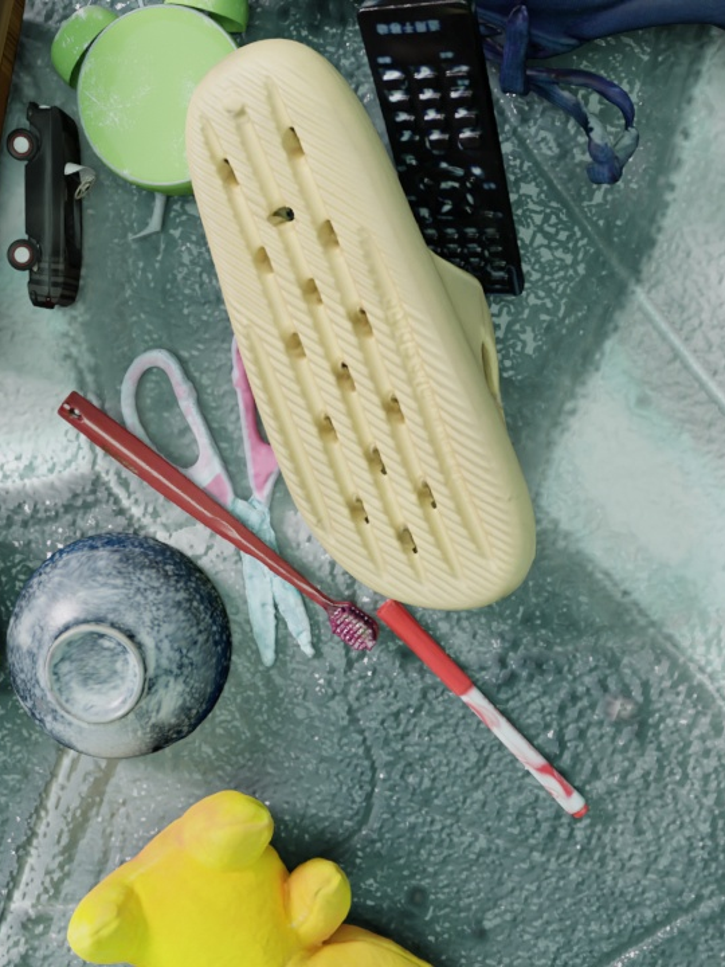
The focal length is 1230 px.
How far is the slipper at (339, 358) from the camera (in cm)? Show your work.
Opposite edges: (267, 39), (457, 610)
Physical size across the line of sight ≈ 27.0 cm
Size in pixels = √((457 - 267)² + (610 - 39)²) = 602 px
Distance = focal length × physical size / size in pixels = 1230 × 27.0 / 602 = 55.2 cm
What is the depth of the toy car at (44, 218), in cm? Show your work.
Opposite edges: (48, 105), (53, 308)
Physical size across the line of sight ≈ 9.5 cm
Size in pixels = √((53 - 48)² + (308 - 105)²) = 203 px
Distance = focal length × physical size / size in pixels = 1230 × 9.5 / 203 = 57.6 cm
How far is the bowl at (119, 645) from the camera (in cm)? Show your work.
Opposite edges: (6, 645), (231, 645)
Physical size across the line of sight ≈ 10.9 cm
Size in pixels = 231 - 6 = 225 px
Distance = focal length × physical size / size in pixels = 1230 × 10.9 / 225 = 59.6 cm
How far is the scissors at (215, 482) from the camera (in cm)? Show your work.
Opposite edges: (163, 348), (273, 665)
Physical size across the line of sight ≈ 16.5 cm
Size in pixels = √((273 - 163)² + (665 - 348)²) = 336 px
Distance = focal length × physical size / size in pixels = 1230 × 16.5 / 336 = 60.4 cm
